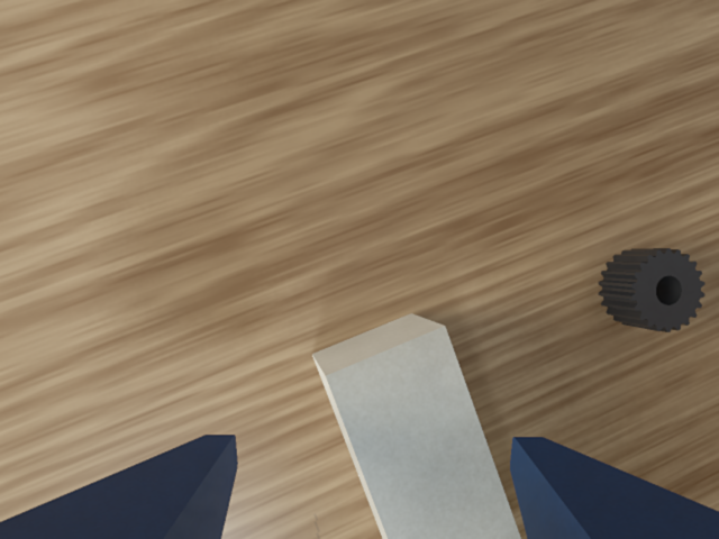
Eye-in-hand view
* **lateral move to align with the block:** right: 0.4 in
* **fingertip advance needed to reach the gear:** 1.8 in
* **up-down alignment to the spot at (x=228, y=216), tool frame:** up: 1.6 in
